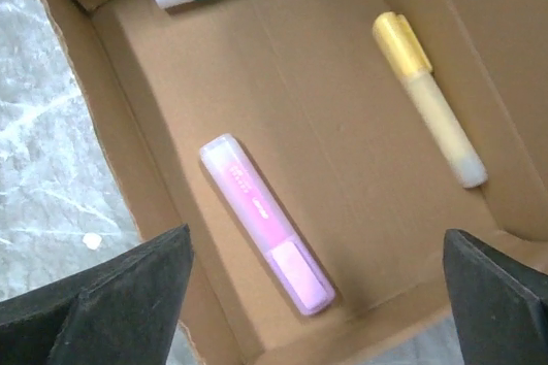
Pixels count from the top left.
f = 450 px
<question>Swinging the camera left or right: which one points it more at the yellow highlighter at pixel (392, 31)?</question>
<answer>right</answer>
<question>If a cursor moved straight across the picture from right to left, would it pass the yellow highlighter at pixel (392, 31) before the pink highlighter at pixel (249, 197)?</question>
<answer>yes</answer>
